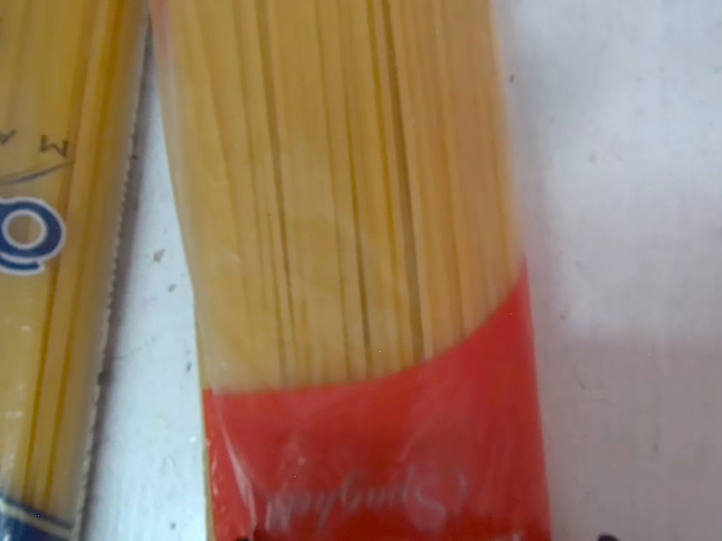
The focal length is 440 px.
**Question:** please estimate depth for the point at (663, 252)
Options: 16 centimetres | 10 centimetres
**Answer:** 10 centimetres

**Question:** From the point at (239, 155), how far is the point at (571, 359)?
Options: 6 centimetres | 9 centimetres
**Answer:** 9 centimetres

**Question:** Please identify which of the point at (74, 281) and the point at (410, 153) is nearest the camera.
Options: the point at (74, 281) | the point at (410, 153)
**Answer:** the point at (410, 153)

**Question:** The point at (571, 359) closer than 20 centimetres to the lens?
Options: Yes | No
**Answer:** Yes

**Question:** Looking at this photo, what's the depth of the point at (621, 444)?
Options: 43 centimetres | 10 centimetres | 20 centimetres | 90 centimetres
**Answer:** 10 centimetres

**Question:** What is the distance between the camera and the point at (239, 155)?
Options: 10 centimetres | 49 centimetres | 107 centimetres | 22 centimetres
**Answer:** 10 centimetres

**Question:** Depth reading at the point at (612, 120)?
Options: 11 centimetres | 6 centimetres
**Answer:** 11 centimetres

